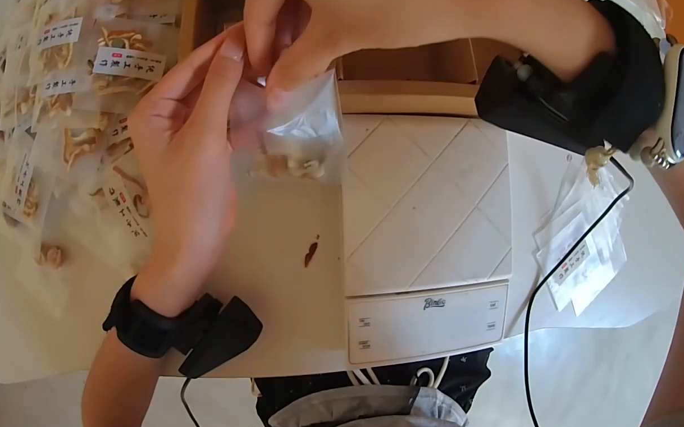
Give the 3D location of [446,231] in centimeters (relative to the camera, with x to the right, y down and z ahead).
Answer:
(7.3, 1.3, 23.4)

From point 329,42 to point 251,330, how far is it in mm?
175

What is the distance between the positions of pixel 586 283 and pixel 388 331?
0.219m

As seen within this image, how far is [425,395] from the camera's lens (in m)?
0.370

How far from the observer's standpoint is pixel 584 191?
10.85 inches

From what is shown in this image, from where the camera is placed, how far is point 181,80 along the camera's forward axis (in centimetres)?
15.0

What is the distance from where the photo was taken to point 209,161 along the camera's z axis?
0.492 ft

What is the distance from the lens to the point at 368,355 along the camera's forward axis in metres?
0.235

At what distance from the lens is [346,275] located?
226mm

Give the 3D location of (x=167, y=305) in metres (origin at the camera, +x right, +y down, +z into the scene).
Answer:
(-0.095, 0.051, 0.166)

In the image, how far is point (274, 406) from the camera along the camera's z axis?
399 millimetres

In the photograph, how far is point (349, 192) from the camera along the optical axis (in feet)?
0.735

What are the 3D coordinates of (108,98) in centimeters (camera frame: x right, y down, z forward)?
(-15.4, -7.5, 18.0)

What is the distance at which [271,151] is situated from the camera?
0.630ft

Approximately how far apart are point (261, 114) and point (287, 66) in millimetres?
43
